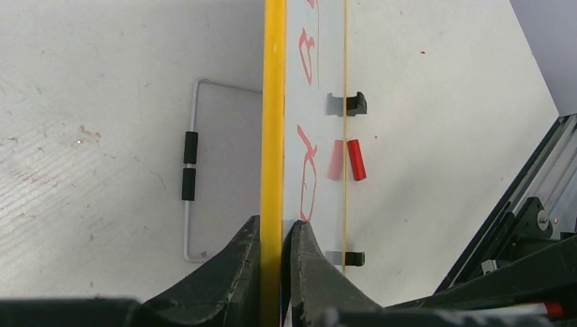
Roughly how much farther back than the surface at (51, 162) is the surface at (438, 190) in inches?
8.0
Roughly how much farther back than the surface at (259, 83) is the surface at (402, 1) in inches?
4.3
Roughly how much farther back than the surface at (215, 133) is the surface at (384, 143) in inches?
3.9
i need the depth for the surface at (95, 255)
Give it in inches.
11.5
